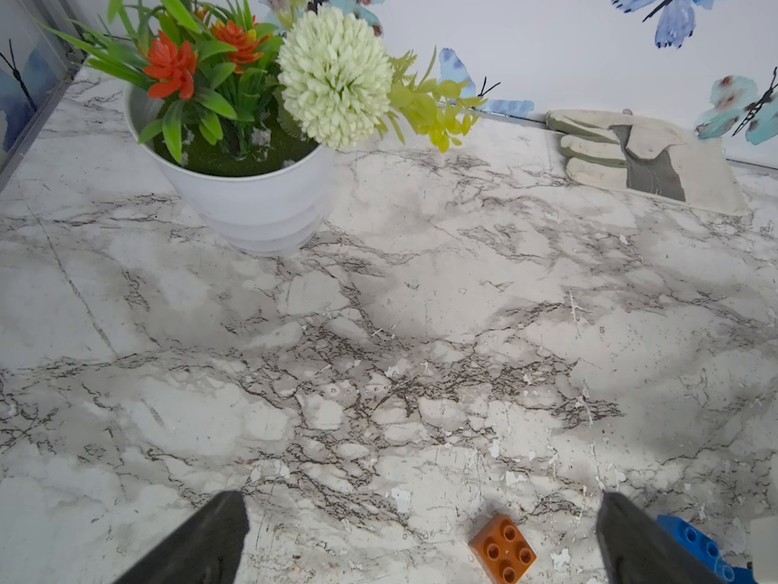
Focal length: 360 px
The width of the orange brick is 3.4 cm.
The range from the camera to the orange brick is 24.4 cm.
